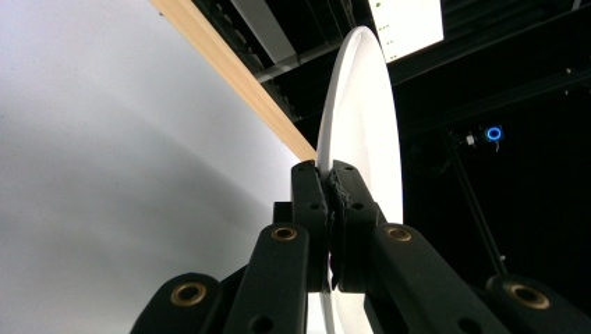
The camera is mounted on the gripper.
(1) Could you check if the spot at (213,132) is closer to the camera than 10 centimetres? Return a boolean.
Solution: false
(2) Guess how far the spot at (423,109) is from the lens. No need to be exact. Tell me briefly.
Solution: About 161 centimetres.
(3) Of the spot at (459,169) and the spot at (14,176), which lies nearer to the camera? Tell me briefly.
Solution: Should be the spot at (14,176).
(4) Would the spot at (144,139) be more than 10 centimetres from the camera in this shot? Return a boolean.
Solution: true
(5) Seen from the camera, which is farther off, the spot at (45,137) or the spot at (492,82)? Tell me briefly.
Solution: The spot at (492,82) sits farther back.
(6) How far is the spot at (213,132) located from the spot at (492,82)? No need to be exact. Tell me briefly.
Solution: Just about 164 centimetres.
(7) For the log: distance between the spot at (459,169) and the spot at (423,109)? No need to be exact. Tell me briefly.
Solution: Roughly 37 centimetres in a straight line.
